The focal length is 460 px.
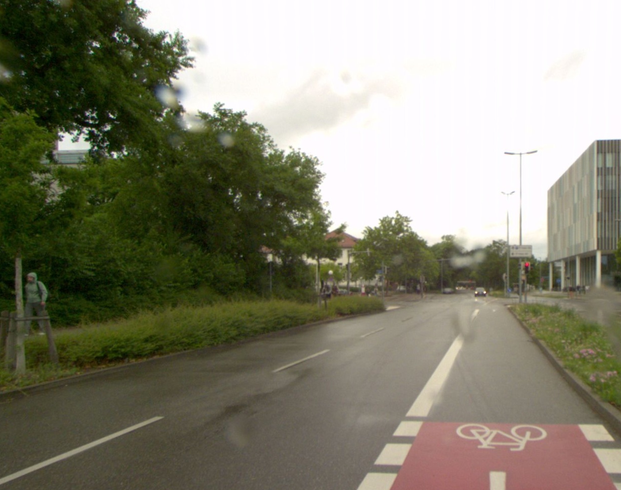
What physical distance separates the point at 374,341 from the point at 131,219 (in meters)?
20.1

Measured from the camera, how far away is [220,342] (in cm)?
1290

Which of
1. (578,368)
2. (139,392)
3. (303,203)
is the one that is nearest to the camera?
(578,368)

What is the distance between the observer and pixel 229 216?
95.7 feet

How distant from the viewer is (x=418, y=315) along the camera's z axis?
24778 mm

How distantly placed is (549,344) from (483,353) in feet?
5.00

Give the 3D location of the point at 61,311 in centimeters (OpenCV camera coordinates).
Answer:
(-770, 229, 1688)

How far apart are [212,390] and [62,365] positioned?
10.4ft

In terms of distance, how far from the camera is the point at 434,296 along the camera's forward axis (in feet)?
224

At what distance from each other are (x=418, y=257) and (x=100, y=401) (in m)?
63.8

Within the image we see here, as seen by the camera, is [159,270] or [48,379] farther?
[159,270]

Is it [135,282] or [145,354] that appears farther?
[135,282]

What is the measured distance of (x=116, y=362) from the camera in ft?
33.0

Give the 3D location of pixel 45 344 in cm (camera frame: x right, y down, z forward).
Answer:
(-481, 195, 987)

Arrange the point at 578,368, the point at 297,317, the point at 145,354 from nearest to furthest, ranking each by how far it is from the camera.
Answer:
the point at 578,368, the point at 145,354, the point at 297,317

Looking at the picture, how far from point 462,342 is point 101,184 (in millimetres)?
9092

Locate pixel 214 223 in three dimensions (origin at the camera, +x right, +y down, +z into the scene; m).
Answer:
(-4.62, -1.00, 26.02)

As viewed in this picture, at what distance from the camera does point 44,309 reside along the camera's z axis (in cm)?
1499

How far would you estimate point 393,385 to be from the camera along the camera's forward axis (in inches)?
291

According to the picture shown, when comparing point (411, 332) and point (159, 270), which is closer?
point (411, 332)

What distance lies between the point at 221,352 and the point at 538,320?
10.1 meters

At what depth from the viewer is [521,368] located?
310 inches

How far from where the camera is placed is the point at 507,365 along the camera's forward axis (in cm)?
837
